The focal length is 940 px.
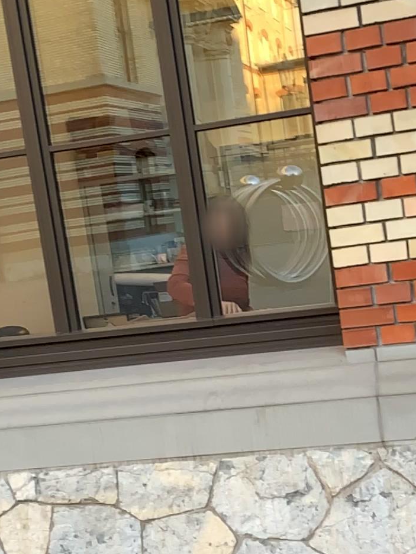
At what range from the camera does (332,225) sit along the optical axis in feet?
10.4

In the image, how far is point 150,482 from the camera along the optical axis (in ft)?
10.9

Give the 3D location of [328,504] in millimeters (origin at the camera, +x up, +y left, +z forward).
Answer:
(-774, -406, 3150)

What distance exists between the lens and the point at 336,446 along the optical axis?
3.12 m

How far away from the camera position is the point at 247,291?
14.0 ft

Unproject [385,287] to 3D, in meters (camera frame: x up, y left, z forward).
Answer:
(-0.03, -0.60, 3.13)

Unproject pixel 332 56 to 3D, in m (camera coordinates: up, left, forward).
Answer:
(0.73, -0.41, 3.08)

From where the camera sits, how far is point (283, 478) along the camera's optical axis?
318 centimetres

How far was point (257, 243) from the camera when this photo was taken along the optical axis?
13.8ft

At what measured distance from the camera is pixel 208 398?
3278 millimetres

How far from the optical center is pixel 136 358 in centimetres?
349

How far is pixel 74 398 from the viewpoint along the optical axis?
3436 mm
